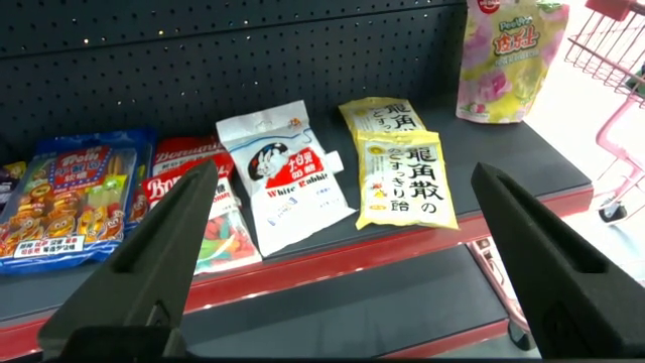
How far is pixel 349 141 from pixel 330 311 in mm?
422

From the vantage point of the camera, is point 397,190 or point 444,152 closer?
point 397,190

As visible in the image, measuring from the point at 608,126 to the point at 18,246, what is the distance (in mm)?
1133

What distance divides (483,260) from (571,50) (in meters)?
0.496

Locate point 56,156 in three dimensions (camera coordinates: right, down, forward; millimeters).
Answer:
(-401, -49, 496)

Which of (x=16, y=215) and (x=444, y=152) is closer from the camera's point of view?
(x=16, y=215)

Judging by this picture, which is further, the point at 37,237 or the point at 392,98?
the point at 392,98

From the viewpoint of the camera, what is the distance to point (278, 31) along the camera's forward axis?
1.644 ft

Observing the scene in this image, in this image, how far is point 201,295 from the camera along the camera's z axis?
0.402 meters

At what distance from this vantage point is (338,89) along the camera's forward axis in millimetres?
600

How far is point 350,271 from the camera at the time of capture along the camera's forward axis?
1.473 ft

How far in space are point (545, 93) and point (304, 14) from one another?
0.498 meters

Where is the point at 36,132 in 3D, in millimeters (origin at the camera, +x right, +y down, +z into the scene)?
(-444, -88, 510)

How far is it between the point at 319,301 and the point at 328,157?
426 millimetres

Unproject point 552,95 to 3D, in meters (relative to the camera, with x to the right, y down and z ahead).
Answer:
(0.461, -0.188, 0.655)

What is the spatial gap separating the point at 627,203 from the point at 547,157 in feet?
2.451

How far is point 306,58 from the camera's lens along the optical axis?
54.4 cm

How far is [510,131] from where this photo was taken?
0.589 meters

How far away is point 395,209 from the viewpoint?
0.440m

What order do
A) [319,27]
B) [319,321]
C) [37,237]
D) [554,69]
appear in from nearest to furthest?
[37,237], [319,27], [554,69], [319,321]

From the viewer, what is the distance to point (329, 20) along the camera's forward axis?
50.9 cm

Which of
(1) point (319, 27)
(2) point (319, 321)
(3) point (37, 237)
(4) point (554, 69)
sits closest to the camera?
(3) point (37, 237)

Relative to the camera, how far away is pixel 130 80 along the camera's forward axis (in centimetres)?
49.2
